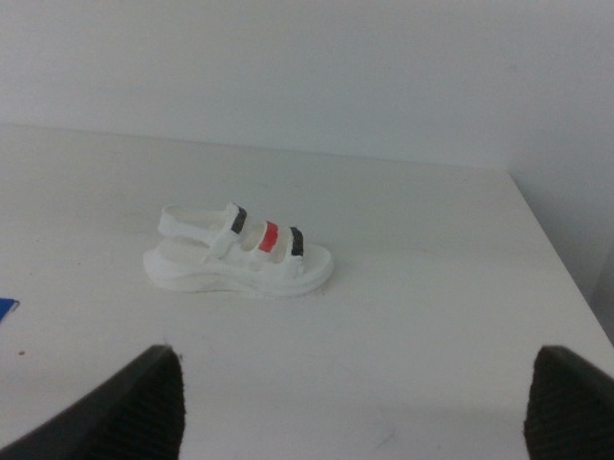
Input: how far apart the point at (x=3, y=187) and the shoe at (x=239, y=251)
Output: 247 millimetres
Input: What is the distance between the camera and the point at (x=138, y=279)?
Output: 423 millimetres
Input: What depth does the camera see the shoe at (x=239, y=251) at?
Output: 414 millimetres
